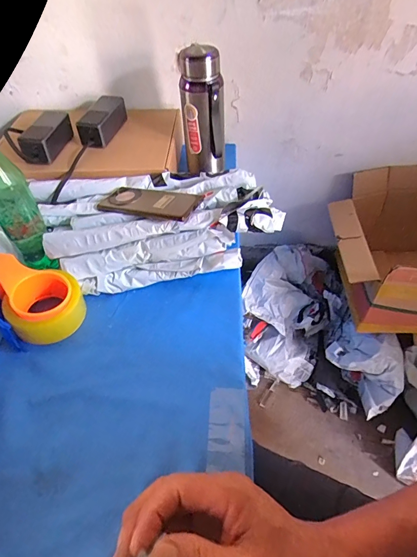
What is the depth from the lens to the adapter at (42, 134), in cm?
72.0
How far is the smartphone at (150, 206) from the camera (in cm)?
61.1
